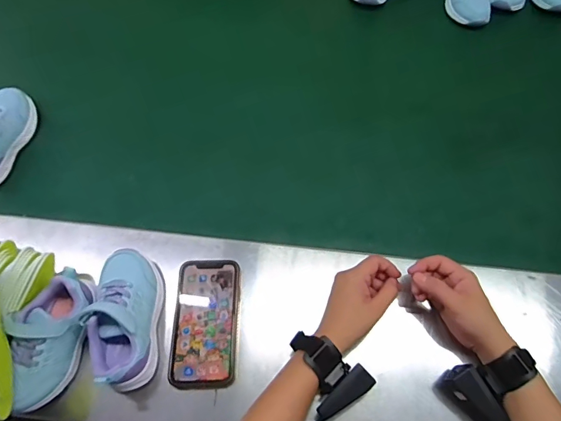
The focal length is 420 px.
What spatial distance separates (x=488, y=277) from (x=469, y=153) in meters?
0.20

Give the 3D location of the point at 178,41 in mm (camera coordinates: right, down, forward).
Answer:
(-189, -316, 806)

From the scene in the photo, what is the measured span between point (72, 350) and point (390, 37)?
2.275 ft

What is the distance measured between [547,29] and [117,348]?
0.94m

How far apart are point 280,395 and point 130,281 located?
0.741 ft

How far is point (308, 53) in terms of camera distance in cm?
77.0

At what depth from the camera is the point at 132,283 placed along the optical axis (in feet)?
1.72

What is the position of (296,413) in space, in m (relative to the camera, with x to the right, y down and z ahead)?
(0.018, 0.215, 0.447)

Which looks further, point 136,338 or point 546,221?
point 546,221

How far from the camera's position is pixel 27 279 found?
51.3 cm

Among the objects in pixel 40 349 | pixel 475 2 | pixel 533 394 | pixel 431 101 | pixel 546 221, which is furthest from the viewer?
pixel 475 2

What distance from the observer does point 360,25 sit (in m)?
0.77

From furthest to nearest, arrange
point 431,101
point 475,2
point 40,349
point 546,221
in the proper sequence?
point 475,2
point 431,101
point 546,221
point 40,349

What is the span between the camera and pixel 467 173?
2.118 ft

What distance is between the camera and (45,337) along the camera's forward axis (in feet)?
1.61

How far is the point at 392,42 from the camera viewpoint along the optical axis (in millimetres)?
745

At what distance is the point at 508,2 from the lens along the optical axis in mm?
762

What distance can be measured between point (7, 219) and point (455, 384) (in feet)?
2.08

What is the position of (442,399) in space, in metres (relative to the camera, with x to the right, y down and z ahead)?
(0.198, 0.231, 0.499)

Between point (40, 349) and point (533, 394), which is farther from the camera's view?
point (40, 349)

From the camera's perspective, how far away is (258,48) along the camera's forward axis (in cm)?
79.8

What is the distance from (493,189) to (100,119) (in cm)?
68.1

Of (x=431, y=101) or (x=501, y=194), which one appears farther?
(x=431, y=101)
